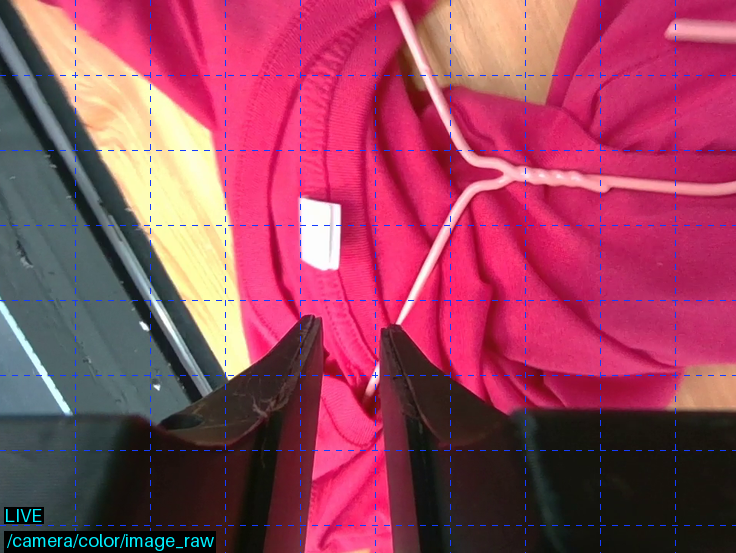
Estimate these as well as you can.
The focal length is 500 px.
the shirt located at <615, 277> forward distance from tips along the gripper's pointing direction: 1.8 cm.
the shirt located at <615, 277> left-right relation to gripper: Right.
